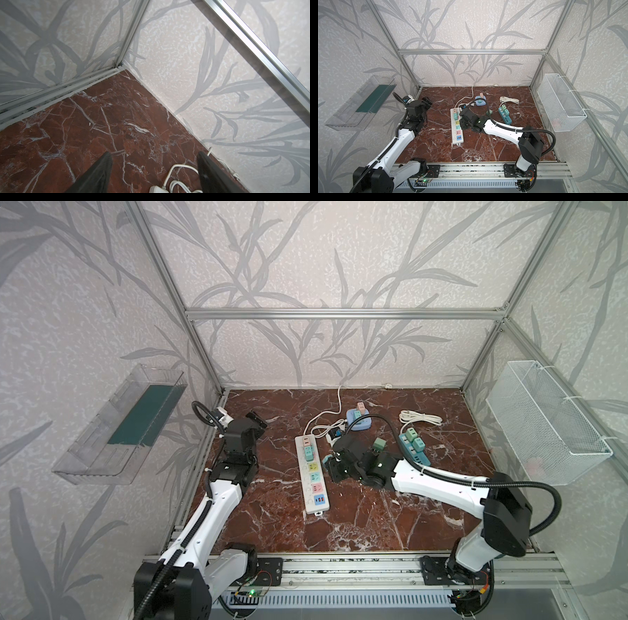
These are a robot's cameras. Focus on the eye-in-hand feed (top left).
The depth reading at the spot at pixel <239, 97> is 17 inches.
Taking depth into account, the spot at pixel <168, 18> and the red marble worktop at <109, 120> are 16 inches apart.
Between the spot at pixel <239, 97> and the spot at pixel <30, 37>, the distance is 25 inches.
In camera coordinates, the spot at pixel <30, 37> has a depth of 9 inches.
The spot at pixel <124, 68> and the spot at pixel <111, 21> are 9 inches apart.
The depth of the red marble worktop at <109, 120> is 14 inches.
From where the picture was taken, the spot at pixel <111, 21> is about 14 inches away.
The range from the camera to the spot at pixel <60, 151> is 10 inches.
